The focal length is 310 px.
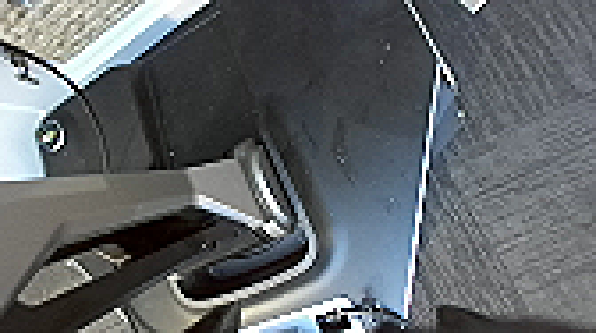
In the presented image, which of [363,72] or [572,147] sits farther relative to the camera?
[572,147]

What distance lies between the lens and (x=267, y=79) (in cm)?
42.5

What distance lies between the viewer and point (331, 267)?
37.3cm

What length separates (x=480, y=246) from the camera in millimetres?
591

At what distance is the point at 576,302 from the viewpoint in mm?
549

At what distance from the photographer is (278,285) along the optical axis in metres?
0.39

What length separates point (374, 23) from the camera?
384 millimetres

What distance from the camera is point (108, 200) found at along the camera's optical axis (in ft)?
0.59

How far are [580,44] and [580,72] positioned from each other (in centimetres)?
4.9

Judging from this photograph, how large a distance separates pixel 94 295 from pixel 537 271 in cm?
69.9

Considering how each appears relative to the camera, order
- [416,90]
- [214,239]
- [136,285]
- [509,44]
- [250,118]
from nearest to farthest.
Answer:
[136,285], [214,239], [416,90], [250,118], [509,44]

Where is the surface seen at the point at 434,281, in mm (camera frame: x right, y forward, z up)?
(289, 616, -225)

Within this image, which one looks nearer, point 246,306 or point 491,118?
point 246,306

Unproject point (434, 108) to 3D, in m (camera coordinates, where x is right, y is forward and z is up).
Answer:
(0.167, 0.355, 0.070)

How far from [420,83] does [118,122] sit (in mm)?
451

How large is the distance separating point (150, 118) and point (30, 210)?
0.39 m

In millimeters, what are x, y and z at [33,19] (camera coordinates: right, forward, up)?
(-512, 615, 300)

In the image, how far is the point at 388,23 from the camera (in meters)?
0.38

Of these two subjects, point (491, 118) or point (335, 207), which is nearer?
point (335, 207)

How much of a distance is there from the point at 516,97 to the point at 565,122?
0.299ft

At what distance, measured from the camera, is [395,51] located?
374 mm

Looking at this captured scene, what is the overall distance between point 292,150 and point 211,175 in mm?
146

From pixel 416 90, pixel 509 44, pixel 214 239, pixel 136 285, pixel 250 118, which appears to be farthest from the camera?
pixel 509 44
